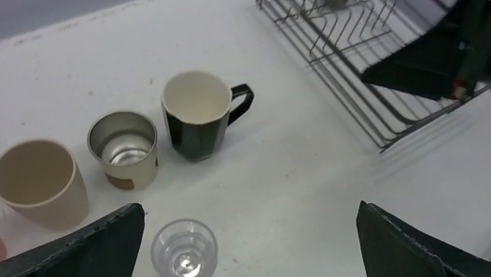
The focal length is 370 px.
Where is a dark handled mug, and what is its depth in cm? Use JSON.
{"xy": [198, 100], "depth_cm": 44.6}
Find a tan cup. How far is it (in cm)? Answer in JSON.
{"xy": [35, 178], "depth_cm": 40.1}
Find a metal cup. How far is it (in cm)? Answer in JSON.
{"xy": [123, 138], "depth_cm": 46.7}
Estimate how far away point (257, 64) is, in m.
0.623
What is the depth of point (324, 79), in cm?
63.4
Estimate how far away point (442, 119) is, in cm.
64.1
